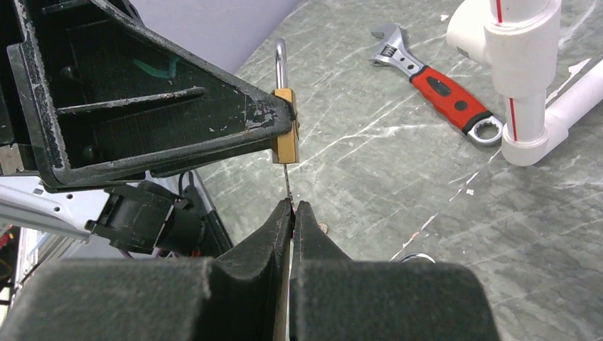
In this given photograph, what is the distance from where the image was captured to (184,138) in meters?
0.12

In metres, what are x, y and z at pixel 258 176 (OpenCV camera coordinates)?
(-0.075, 0.012, 0.478)

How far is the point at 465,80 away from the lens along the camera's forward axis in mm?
363

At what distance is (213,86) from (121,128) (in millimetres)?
38

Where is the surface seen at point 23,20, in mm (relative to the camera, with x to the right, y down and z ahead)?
(-93, -49, 101)

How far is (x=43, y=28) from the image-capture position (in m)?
0.10

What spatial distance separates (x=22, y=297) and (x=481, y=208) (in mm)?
332

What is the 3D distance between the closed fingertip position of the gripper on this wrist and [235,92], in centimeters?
6.1

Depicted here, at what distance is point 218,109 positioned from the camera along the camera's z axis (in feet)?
0.40

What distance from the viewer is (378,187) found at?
1.191 feet

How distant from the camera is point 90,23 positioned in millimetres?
116

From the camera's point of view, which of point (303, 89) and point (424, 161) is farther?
point (303, 89)

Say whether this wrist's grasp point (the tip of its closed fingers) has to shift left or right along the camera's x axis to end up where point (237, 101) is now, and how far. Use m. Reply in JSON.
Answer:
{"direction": "left", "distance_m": 0.022}

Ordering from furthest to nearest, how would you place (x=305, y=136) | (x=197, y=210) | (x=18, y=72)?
(x=197, y=210) > (x=305, y=136) > (x=18, y=72)

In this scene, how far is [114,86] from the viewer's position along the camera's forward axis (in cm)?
11.7

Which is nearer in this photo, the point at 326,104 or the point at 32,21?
the point at 32,21

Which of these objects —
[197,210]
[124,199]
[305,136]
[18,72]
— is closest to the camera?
[18,72]

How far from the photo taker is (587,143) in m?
0.27

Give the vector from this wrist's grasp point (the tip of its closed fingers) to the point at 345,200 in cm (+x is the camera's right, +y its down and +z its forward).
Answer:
(5.3, 2.0, 23.0)

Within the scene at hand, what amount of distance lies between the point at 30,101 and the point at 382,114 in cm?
36.2

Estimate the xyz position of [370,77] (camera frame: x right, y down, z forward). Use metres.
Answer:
(0.091, -0.131, 0.443)

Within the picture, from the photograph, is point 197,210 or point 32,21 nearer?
point 32,21

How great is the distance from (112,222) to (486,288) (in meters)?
0.40

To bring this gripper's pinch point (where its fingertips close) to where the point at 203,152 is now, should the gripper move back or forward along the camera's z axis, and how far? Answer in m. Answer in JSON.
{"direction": "back", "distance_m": 0.033}

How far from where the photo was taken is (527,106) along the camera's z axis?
0.685 ft

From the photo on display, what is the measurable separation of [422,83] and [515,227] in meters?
0.19

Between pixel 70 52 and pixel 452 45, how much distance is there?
0.21 metres
